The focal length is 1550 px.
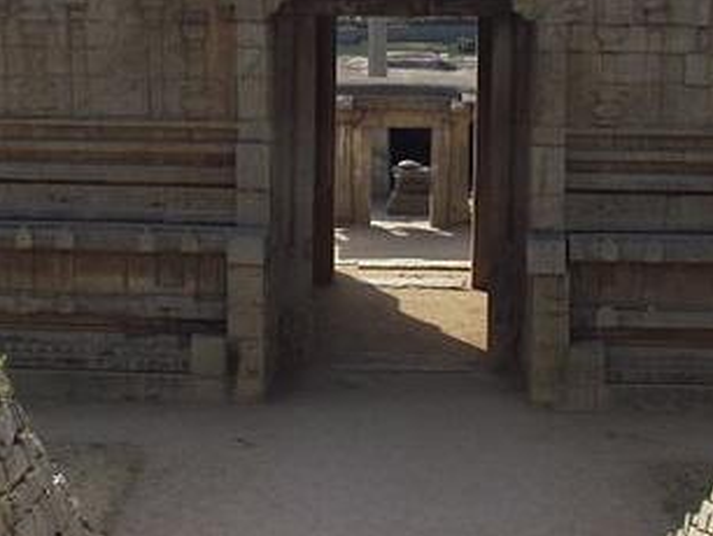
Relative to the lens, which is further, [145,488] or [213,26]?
[213,26]

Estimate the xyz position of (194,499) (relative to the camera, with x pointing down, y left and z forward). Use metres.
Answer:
(2.36, 1.65, 15.73)

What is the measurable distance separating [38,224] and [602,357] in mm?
7096

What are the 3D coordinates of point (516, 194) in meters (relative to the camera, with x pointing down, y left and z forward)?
(-1.04, -2.26, 22.13)

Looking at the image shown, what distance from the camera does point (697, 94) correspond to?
62.7ft

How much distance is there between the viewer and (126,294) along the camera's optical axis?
1916 centimetres

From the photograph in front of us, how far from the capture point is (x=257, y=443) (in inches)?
691

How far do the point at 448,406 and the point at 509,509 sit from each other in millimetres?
3676

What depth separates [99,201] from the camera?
1937cm

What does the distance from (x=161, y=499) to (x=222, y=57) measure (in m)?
5.96

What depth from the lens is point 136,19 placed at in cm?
1907

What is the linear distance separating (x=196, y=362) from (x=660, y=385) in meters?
5.68

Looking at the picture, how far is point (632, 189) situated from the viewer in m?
19.1

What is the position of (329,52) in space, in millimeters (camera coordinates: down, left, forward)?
(-3685, 460, 26636)

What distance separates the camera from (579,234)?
62.1 ft

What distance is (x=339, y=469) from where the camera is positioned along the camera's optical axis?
55.0ft

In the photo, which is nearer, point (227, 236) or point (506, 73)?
point (227, 236)

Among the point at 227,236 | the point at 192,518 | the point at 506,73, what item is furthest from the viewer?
the point at 506,73

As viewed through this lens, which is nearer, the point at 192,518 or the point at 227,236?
the point at 192,518

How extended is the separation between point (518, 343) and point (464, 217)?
13.8 m

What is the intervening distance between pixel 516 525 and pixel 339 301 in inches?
427

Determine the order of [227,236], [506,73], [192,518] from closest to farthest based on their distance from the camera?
[192,518] < [227,236] < [506,73]

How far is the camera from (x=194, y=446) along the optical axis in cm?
1744
